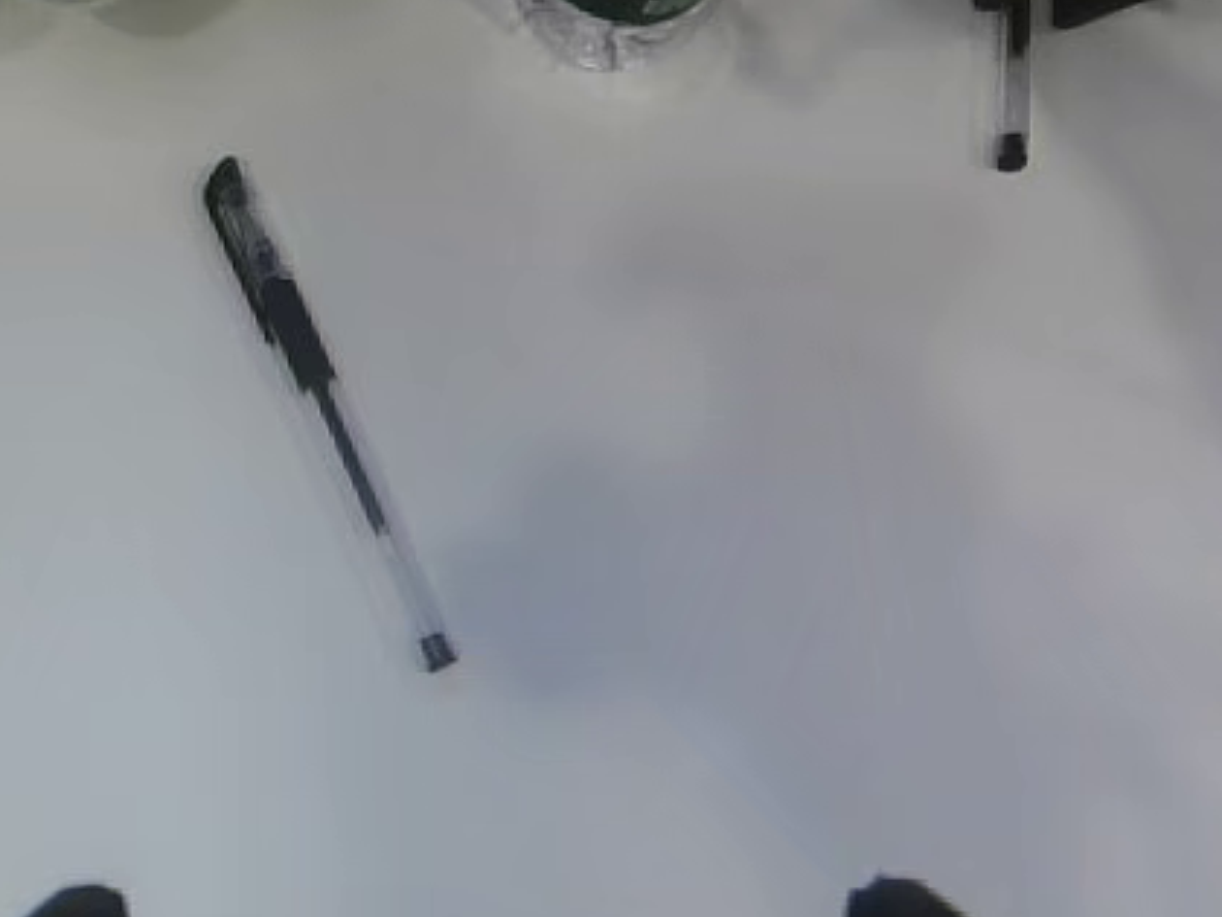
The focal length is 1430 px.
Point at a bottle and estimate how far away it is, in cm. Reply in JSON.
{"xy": [609, 13], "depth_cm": 39.2}
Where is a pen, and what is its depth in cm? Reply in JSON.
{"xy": [272, 292], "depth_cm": 38.3}
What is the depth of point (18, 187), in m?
0.385
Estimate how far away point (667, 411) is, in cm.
39.9
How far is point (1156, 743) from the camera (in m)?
0.398
